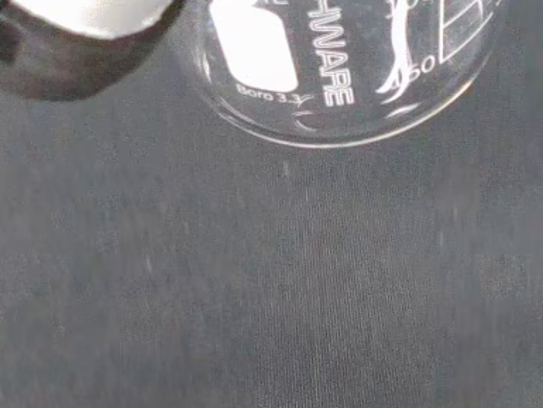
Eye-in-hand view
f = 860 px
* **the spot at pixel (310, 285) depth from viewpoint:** 22.1 centimetres.
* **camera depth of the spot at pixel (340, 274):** 22.2 centimetres.
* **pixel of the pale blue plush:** Not in view.
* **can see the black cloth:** Yes.
